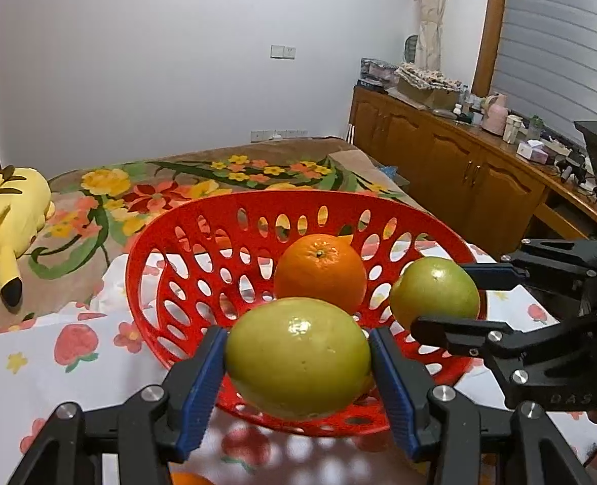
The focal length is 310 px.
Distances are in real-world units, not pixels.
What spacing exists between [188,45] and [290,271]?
183.9 centimetres

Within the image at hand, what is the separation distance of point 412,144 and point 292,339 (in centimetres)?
184.8

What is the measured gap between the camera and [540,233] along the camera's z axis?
1.178 meters

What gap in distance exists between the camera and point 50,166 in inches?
58.55

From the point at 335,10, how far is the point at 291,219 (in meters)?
2.070

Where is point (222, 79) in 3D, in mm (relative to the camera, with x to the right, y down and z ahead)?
(-473, -1010, 1703)

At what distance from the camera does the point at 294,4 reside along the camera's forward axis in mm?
1546

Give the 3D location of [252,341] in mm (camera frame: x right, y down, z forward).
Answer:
(-15, 32, 96)

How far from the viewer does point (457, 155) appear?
4.637 ft

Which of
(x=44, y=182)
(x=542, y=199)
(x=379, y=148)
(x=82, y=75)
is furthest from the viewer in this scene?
(x=379, y=148)

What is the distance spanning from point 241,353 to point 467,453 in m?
0.074

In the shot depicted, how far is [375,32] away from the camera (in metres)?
1.847

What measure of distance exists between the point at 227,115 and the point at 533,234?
1.886 m

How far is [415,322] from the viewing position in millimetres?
149

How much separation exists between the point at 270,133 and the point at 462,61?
1426mm

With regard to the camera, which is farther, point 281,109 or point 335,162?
point 281,109

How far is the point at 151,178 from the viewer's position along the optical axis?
1039 mm

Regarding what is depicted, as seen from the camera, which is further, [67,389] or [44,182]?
[44,182]

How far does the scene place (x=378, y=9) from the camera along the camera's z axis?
173.3 cm

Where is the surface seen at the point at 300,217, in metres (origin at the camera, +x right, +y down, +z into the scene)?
(0.002, -0.025, 0.304)

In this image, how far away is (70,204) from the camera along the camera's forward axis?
816 millimetres

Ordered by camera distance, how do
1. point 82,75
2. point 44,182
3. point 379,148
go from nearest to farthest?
1. point 44,182
2. point 82,75
3. point 379,148
